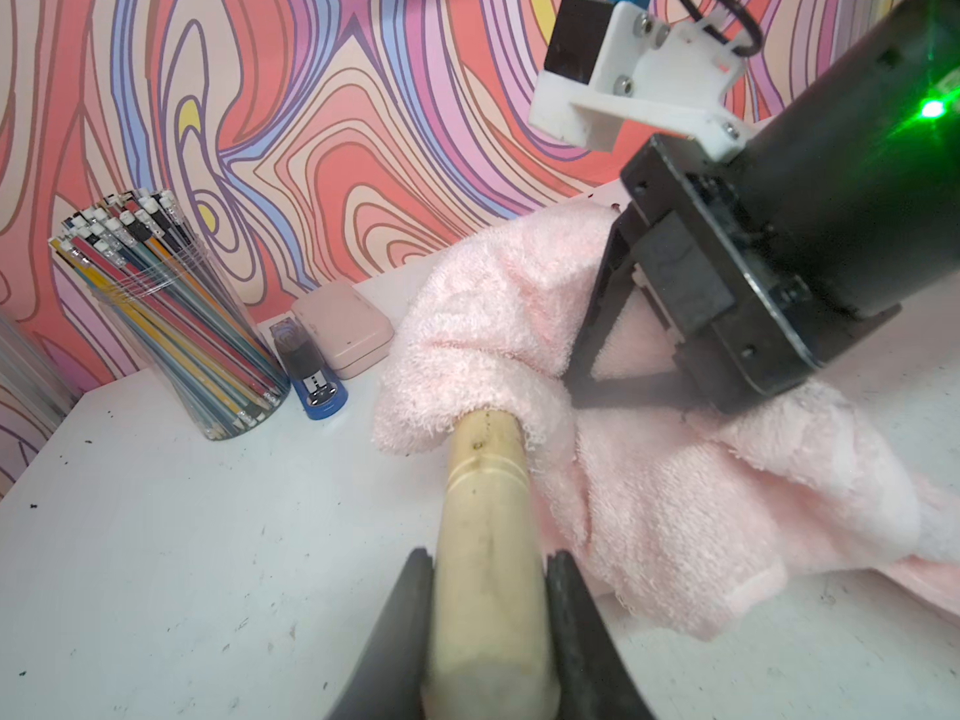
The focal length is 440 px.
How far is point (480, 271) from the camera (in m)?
0.170
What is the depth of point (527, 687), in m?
0.062
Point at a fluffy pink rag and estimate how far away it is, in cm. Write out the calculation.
Position in the image: (696, 506)
Edge pixels: (679, 629), (833, 389)
Size in the image = sqrt((833 - 679)^2 + (629 - 389)^2) = 285 px
Physical size ≈ 8.5 cm
Depth = focal length * physical size / size in the image = 440 * 8.5 / 285 = 13.1 cm
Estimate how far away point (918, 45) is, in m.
0.090
